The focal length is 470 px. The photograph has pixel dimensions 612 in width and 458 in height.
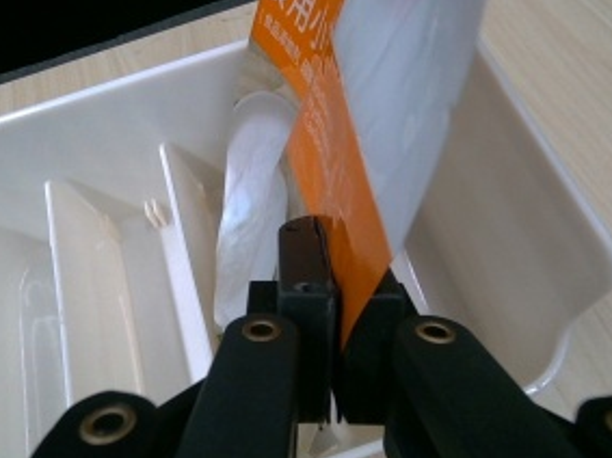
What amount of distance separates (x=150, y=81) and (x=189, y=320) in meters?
0.11

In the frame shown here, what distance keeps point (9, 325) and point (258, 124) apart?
0.510ft

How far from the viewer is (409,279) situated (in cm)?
22.8

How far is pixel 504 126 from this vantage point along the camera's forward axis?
162 mm

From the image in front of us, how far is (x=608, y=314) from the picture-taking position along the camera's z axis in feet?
0.71

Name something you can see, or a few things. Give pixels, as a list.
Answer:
- clear wrapped white spoon (249, 199)

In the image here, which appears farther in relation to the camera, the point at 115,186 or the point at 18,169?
the point at 115,186

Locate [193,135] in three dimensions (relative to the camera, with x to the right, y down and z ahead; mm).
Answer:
(-48, -41, 199)

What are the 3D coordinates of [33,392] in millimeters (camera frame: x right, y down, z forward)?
(-127, 76, 211)

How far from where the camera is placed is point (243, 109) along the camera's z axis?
190 millimetres

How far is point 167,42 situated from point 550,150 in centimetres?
25.1

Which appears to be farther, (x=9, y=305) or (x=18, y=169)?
(x=9, y=305)

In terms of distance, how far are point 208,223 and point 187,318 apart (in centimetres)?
4.9

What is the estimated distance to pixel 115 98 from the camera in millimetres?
170

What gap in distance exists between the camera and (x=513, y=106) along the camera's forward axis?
15.4 centimetres

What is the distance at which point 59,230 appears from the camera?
17.9 centimetres

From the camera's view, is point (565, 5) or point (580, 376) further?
point (565, 5)

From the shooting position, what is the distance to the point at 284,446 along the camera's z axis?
5.0 centimetres
